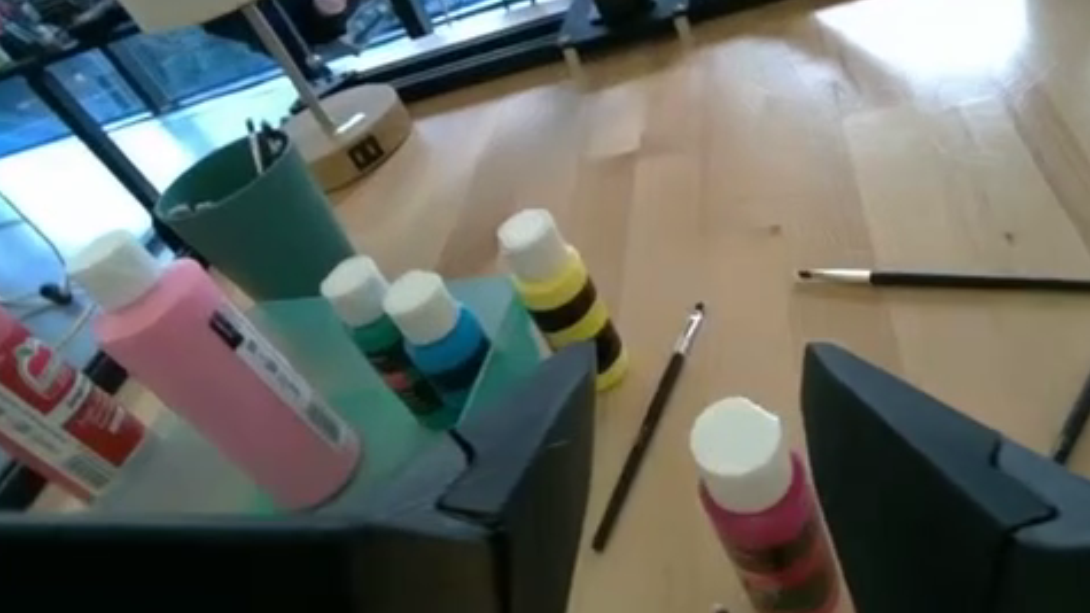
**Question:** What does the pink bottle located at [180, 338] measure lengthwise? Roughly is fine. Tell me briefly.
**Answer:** Roughly 164 mm.

